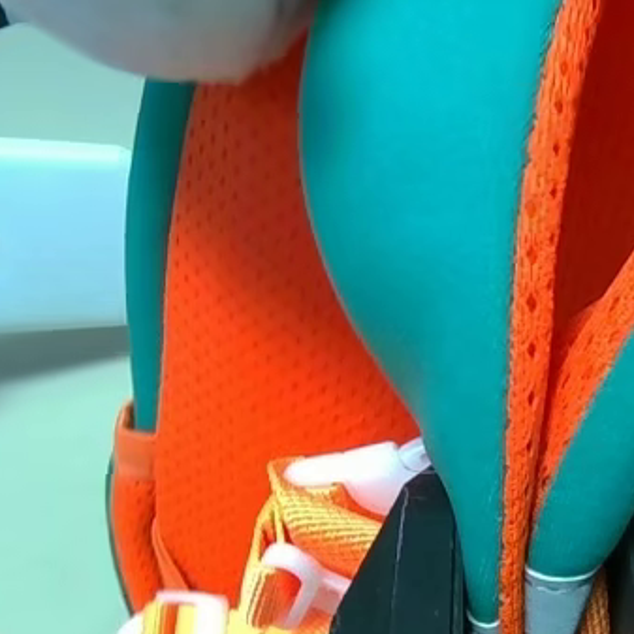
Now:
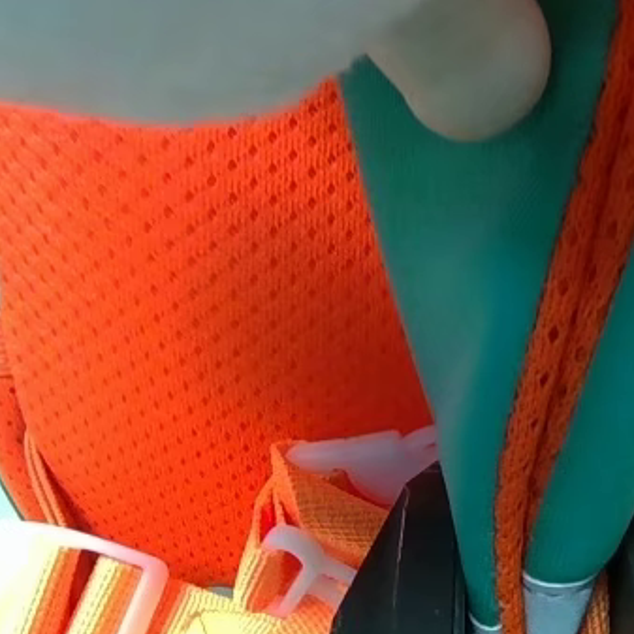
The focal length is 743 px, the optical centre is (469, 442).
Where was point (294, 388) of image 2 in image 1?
hidden
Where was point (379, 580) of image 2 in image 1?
on the gripper
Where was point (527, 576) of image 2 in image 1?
moved
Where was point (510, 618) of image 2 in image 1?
moved
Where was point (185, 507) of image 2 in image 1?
out of view
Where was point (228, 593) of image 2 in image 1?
out of view
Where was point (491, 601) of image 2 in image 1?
moved
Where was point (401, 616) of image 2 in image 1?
on the gripper
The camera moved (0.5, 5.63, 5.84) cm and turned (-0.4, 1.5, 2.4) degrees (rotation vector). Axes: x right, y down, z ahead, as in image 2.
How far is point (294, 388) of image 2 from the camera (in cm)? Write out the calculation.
In image 1: hidden, so can't triangulate
Depth ~ 12.5 cm
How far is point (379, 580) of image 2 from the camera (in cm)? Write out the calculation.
In image 1: it moves with the camera, so can't triangulate
Depth ~ 9.0 cm
